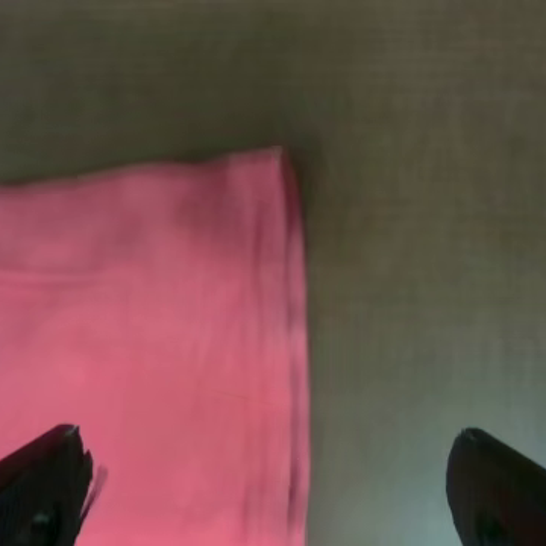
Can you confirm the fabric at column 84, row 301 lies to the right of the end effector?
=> No
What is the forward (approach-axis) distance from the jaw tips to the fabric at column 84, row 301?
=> 85 mm
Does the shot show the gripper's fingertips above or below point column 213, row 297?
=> Below
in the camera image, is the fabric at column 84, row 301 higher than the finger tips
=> Yes
